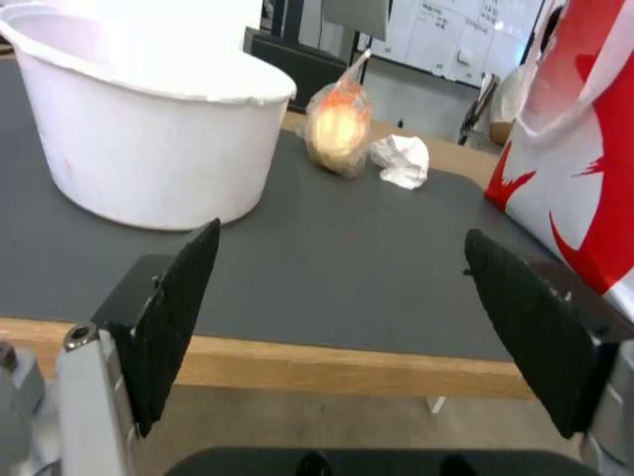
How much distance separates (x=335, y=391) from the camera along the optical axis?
0.202 meters

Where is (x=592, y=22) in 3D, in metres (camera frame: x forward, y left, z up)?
(0.351, -0.307, 0.176)

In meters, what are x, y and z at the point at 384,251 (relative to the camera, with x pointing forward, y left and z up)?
(0.308, -0.066, -0.011)

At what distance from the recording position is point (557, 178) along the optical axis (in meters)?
0.410

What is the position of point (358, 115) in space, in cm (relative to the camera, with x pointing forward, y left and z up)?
(41.2, -5.7, 11.6)

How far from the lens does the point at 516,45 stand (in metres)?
2.744

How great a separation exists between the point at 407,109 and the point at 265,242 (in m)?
2.984

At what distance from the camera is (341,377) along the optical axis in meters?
0.199

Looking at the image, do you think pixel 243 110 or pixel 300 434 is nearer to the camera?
pixel 243 110

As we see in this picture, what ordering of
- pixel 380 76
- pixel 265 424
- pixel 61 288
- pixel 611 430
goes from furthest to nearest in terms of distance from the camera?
1. pixel 380 76
2. pixel 265 424
3. pixel 61 288
4. pixel 611 430

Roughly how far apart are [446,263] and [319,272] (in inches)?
5.91

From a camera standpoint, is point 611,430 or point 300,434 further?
point 300,434

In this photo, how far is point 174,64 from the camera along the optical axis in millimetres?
368

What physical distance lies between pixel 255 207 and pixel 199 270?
0.648 ft

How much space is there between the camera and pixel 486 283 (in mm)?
108

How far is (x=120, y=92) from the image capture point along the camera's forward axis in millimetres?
179

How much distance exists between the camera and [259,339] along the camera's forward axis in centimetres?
19.0

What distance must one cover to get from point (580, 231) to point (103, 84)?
48.9 cm

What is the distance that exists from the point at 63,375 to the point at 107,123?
0.159 metres

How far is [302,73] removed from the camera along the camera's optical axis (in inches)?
24.93

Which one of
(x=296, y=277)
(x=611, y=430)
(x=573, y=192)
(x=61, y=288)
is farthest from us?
(x=573, y=192)

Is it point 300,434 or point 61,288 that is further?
point 300,434

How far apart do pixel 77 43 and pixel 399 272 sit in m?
0.333
